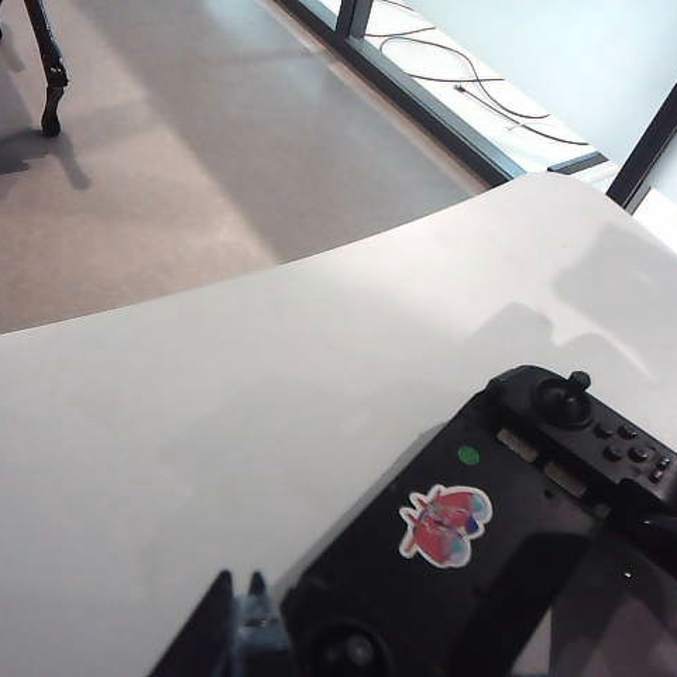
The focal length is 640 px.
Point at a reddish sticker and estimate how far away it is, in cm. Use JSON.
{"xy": [449, 515], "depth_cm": 28.3}
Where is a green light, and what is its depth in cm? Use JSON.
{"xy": [467, 454], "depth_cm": 30.6}
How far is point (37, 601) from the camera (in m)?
0.256
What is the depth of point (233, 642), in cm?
8.8
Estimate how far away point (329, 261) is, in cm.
41.8
